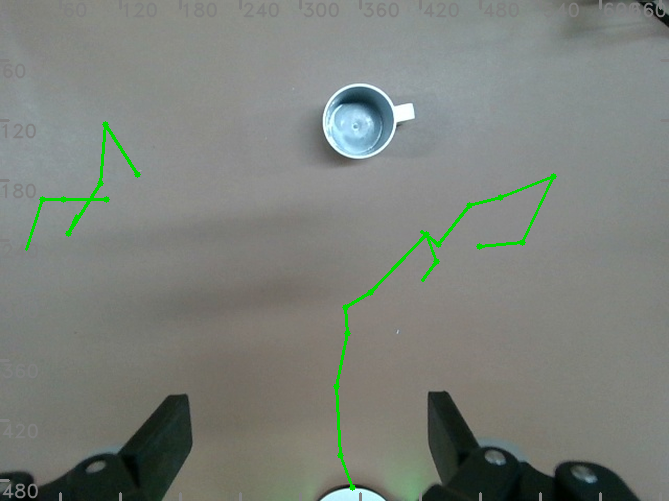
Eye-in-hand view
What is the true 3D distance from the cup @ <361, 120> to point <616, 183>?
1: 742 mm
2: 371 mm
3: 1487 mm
2

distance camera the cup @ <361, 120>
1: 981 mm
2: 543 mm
2

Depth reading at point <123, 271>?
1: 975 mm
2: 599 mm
2

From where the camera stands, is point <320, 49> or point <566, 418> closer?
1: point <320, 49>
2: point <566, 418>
1

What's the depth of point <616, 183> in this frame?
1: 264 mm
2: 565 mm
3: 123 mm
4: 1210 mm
2

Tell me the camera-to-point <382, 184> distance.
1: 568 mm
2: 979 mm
1

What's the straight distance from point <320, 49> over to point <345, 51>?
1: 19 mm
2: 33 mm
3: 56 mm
2

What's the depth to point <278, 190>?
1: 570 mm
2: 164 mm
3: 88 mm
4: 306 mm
1

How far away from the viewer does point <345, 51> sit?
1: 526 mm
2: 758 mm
1

